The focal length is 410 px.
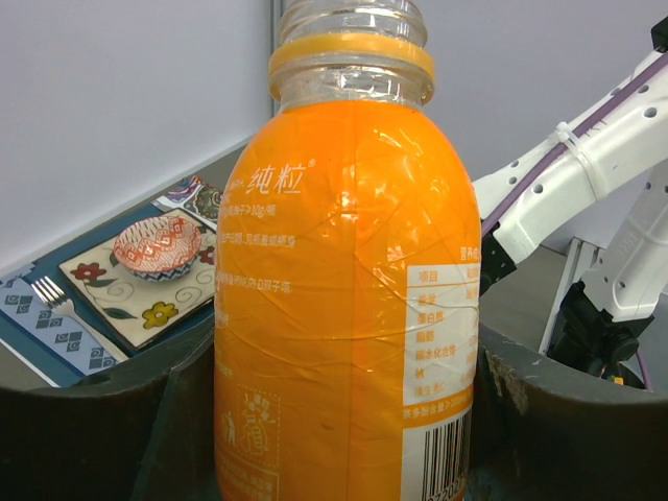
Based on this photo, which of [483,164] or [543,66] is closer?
[543,66]

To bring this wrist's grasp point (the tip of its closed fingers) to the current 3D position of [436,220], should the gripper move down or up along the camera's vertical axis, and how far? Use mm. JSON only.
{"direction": "up", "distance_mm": 25}

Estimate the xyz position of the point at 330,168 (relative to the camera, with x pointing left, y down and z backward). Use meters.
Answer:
(0.002, -0.015, -0.074)

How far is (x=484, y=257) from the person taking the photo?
0.327m

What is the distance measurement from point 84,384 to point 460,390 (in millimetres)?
71

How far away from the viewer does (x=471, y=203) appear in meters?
0.087

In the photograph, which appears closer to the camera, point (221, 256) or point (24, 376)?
point (221, 256)

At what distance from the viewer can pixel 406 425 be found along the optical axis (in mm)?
74

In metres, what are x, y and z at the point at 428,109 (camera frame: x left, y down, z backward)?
(-0.176, -0.280, -0.801)

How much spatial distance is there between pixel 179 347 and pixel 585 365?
552 millimetres

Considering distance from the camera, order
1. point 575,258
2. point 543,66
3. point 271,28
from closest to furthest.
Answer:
point 543,66 → point 575,258 → point 271,28

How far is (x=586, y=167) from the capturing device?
302mm

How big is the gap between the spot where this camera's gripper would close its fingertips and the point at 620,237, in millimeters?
407

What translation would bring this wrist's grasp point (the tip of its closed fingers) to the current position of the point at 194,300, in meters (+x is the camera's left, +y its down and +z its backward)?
(0.206, 0.050, -0.427)

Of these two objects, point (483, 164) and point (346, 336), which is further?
point (483, 164)

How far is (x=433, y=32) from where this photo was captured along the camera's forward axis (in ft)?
2.360

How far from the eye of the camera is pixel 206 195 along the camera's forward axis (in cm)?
76.6

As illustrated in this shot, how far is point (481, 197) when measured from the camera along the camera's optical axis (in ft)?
1.123

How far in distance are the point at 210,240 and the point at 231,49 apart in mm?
424

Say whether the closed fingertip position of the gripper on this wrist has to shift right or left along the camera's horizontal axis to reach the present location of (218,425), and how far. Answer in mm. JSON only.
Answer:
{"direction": "left", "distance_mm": 27}

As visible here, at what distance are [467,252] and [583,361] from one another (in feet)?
1.738

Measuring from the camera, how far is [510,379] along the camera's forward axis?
7.6cm

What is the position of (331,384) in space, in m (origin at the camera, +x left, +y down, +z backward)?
(0.001, 0.024, -0.072)

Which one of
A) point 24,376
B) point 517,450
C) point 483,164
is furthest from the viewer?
point 483,164

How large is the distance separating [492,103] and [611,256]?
397mm

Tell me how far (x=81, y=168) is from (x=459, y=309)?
74.7 centimetres

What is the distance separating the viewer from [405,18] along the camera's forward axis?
90 millimetres
